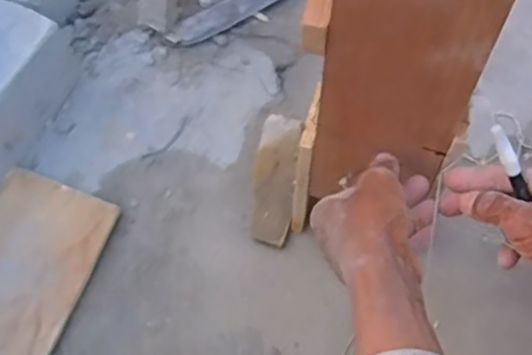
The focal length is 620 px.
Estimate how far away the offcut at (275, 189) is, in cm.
69.4
